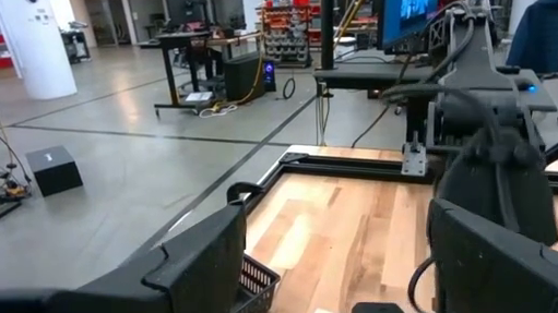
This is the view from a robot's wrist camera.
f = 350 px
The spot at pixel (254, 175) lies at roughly 2.86 meters from the camera.
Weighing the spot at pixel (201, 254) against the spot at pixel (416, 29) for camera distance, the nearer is the spot at pixel (201, 254).
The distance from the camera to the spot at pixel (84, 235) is 2.31 meters.
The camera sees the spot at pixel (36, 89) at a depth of 5.29 meters.
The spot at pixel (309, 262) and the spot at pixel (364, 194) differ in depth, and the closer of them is the spot at pixel (309, 262).
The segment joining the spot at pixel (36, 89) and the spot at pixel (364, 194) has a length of 5.91 meters.
